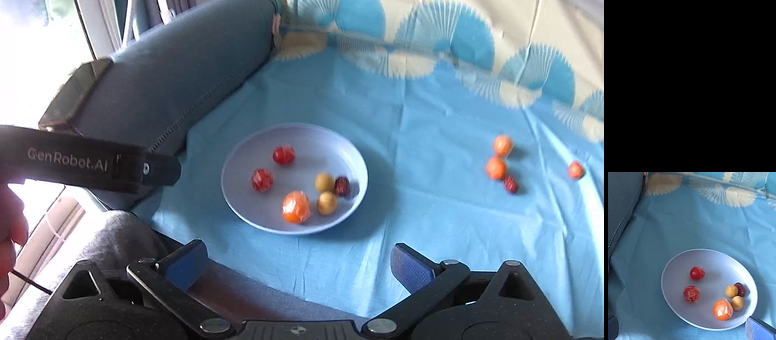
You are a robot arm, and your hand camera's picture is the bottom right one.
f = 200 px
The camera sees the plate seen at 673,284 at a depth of 37 centimetres.
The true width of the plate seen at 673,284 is 19 centimetres.
